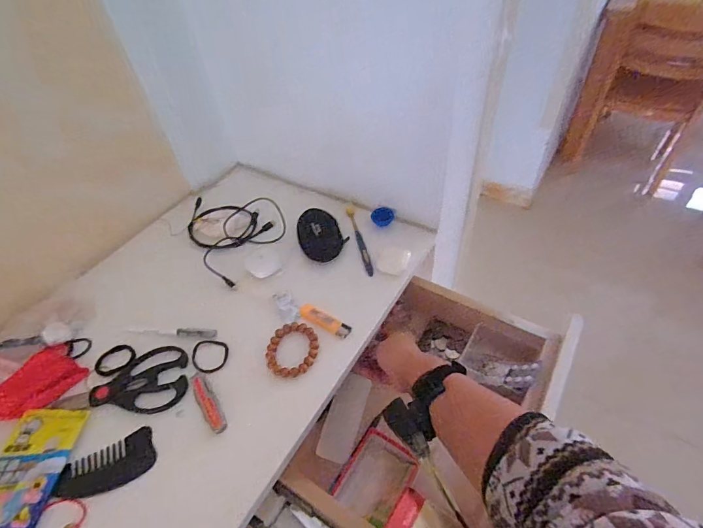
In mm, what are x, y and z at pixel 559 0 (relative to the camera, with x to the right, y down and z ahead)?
(837, -1060, 1594)

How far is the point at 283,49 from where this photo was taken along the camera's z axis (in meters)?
0.708

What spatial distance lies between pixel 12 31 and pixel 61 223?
0.275m

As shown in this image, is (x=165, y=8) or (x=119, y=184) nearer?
(x=165, y=8)

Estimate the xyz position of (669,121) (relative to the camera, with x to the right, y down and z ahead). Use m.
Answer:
(1.779, -0.799, 2.219)

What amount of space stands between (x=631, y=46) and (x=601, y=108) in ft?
1.223

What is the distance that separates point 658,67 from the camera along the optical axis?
199.8cm

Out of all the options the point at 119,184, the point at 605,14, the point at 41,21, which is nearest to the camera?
the point at 41,21

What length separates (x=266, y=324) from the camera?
58.4 centimetres

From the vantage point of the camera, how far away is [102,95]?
0.647 m

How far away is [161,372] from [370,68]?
22.93 inches

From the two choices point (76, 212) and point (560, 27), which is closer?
point (76, 212)

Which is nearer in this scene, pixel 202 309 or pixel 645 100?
pixel 202 309

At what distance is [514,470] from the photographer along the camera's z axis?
31.7 centimetres

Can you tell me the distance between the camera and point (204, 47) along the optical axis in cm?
69.4

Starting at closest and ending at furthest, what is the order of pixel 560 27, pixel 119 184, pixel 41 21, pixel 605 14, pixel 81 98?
pixel 41 21 < pixel 81 98 < pixel 119 184 < pixel 560 27 < pixel 605 14

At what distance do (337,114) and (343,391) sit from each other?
1.634 feet

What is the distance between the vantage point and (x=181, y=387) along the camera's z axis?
52.9cm

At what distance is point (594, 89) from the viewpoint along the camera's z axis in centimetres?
226.5

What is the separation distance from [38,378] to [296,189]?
0.514 m

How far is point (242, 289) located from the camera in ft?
2.068

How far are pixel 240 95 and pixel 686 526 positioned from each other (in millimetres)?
818

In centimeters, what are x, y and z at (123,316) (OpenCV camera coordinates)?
(-34.7, 8.0, 60.3)
